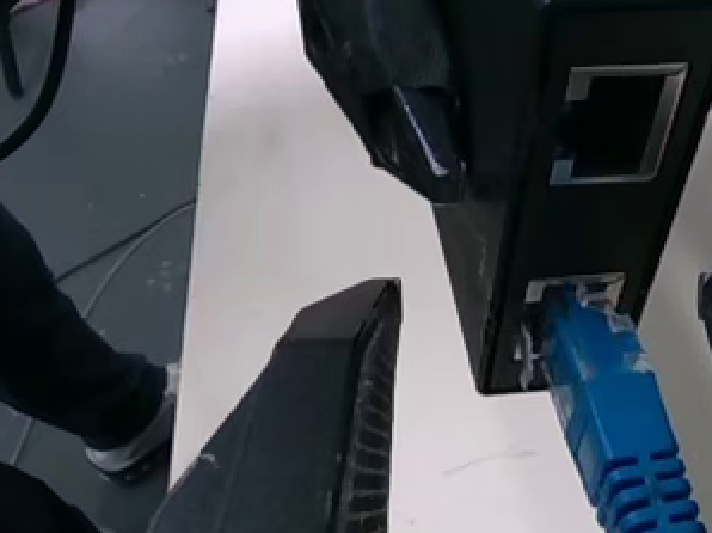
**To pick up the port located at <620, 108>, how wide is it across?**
0.013m

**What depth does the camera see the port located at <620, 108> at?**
0.102m

